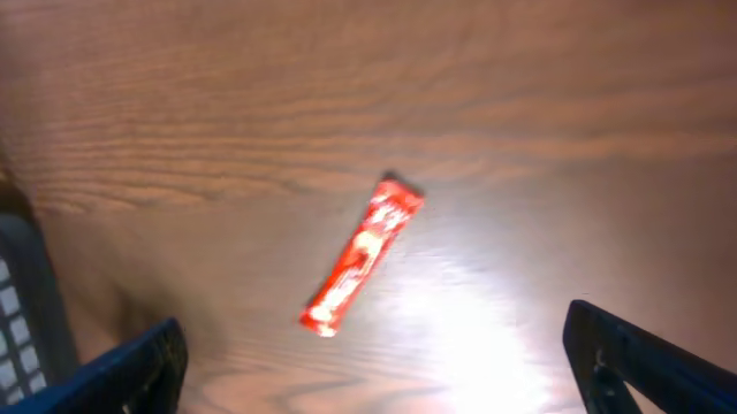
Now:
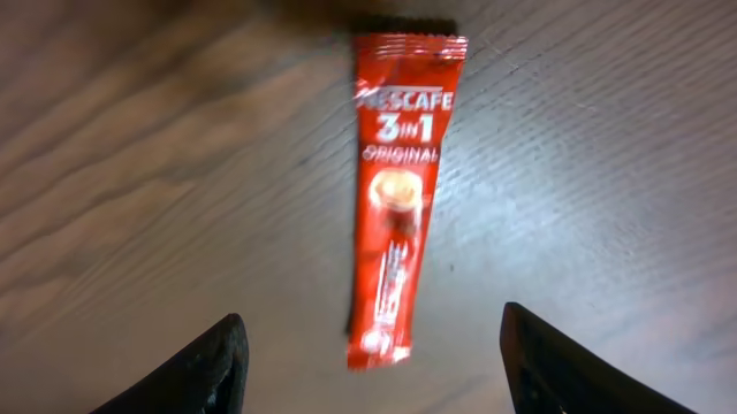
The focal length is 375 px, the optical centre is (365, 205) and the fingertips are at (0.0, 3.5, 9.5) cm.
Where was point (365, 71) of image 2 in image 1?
[380, 191]
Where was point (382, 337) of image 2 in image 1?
[325, 312]
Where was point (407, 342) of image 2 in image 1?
[335, 325]
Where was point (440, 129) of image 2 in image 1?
[397, 229]
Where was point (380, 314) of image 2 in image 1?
[331, 298]
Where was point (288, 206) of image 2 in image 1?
[322, 223]
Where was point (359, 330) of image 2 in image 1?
[315, 304]
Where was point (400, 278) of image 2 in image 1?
[350, 285]
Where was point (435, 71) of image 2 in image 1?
[405, 206]
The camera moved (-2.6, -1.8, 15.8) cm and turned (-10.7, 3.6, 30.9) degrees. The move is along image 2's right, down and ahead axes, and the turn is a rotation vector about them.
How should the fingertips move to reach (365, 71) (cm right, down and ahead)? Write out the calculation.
In image 1: (380, 191)
Lens distortion: small
Without the rotation = (380, 191) rotated by (10.7, -3.6, -30.9) degrees = (329, 123)
Shift in y = 123 - 71 = 52 px
Pixels from centre = 123 - 205 = -82 px
Depth = (focal length · move down - pixels from centre · move ahead) / shift = (375 · (-1.8) - (-82) · 15.8) / 52 = (-675 - (-1295.6)) / 52 = 620.6 / 52 = 11.9 cm
Right of the camera = (x - centre x) · depth / focal length = (365 - 365) · 11.9 / 375 = 0.0 cm
Down from the camera = (y - centre y) · depth / focal length = (71 - 205) · 11.9 / 375 = -4.3 cm
From the fingertips = (right, down, depth) - fingertips = (0.0, -4.3, 11.9) - (0.0, 3.5, 9.5) = (0.0, -7.8, 2.4) cm
Between the fingers? no
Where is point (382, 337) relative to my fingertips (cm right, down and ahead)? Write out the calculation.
In image 1: (325, 312)
Lens distortion: small
Without the rotation = (325, 312) rotated by (10.7, -3.6, -30.9) degrees = (345, 254)
Shift in y = 254 - 337 = -83 px
Pixels from centre = 254 - 205 = 49 px
Depth = (focal length · move down - pixels from centre · move ahead) / shift = (375 · (-1.8) - 49 · 15.8) / (-83) = (-675 - 774.2) / (-83) = -1449.2 / (-83) = 17.5 cm
Right of the camera = (x - centre x) · depth / focal length = (382 - 365) · 17.5 / 375 = 0.8 cm
Down from the camera = (y - centre y) · depth / focal length = (337 - 205) · 17.5 / 375 = 6.2 cm
From the fingertips = (right, down, depth) - fingertips = (0.8, 6.2, 17.5) - (0.0, 3.5, 9.5) = (0.8, 2.7, 8.0) cm
Between the fingers? no
